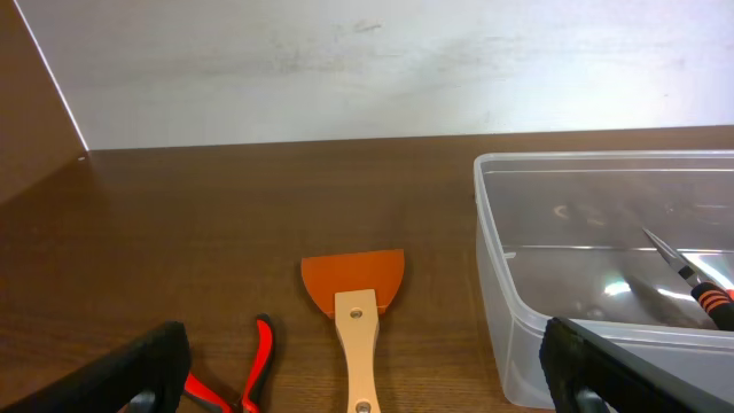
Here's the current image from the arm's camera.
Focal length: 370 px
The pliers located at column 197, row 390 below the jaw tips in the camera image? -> Yes
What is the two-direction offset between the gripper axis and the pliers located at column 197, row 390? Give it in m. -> 0.116 metres to the left; 0.152 metres down
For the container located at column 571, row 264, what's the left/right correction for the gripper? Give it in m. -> 0.190 metres to the right
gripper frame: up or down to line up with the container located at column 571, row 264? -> Down
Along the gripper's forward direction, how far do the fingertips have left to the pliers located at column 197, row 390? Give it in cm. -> 10.1 centimetres
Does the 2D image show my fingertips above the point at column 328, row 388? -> Yes
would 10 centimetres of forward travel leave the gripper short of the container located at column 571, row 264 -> Yes
